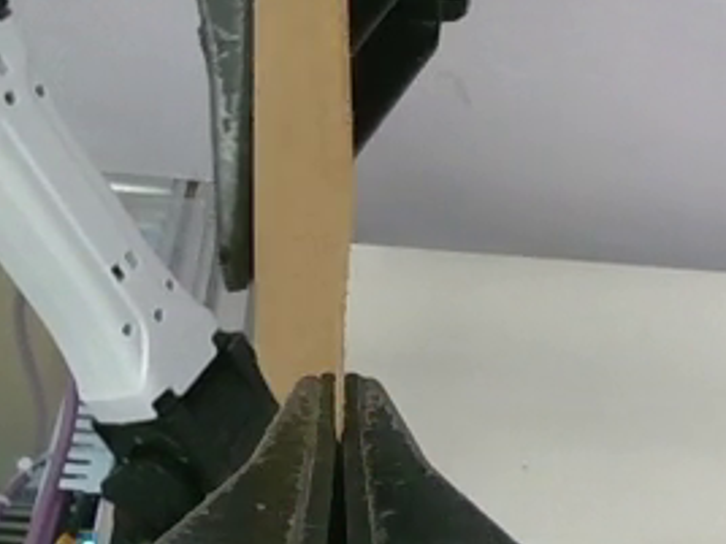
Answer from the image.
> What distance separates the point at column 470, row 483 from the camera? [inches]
Approx. 26.4 in.
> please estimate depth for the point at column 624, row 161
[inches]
Approx. 32.4 in.
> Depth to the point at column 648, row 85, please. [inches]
Approx. 30.5 in.
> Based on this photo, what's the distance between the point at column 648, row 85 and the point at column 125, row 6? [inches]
Approx. 15.0 in.
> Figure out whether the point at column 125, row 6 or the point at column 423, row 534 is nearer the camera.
The point at column 423, row 534.
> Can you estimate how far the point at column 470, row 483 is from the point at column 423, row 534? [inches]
Approx. 23.5 in.
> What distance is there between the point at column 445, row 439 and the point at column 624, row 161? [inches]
Approx. 10.9 in.
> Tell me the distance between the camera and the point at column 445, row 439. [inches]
Approx. 27.3 in.
